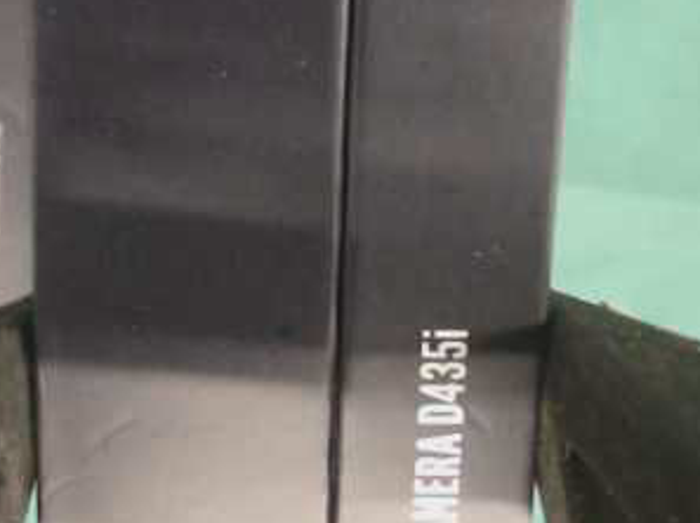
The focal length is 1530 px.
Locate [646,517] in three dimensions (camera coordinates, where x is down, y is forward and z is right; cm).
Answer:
(1.9, 11.7, 2.3)

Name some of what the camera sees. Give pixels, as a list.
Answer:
- black box (302, 201)

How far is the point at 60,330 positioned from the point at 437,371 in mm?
36

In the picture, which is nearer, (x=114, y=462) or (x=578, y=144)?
(x=114, y=462)

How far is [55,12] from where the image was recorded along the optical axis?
122 mm

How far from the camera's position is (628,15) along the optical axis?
394mm

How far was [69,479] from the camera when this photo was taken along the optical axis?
13.6 cm

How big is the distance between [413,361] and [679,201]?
0.901 ft

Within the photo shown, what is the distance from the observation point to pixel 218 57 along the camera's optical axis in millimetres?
124

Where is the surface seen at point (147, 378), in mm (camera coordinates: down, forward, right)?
(10, 133, -18)

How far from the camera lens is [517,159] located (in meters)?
0.139

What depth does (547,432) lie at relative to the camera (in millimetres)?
147

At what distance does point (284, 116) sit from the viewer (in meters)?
0.126

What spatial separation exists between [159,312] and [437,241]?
1.03 inches

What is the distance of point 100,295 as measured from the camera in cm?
13.1

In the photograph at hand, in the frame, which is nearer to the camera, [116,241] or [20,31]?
[116,241]

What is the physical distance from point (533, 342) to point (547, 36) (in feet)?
0.095

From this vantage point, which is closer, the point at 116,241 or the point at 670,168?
the point at 116,241
